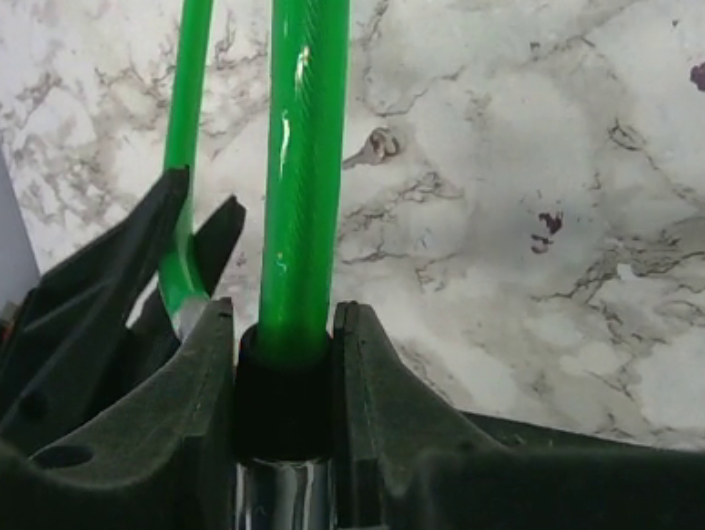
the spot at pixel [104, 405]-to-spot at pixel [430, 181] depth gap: 9.8 centimeters
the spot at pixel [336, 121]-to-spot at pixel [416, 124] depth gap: 20.1 centimeters
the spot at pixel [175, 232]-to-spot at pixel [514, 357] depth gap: 9.8 centimeters
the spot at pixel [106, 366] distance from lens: 21.8 centimeters
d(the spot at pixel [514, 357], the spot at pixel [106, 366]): 17.9 centimeters
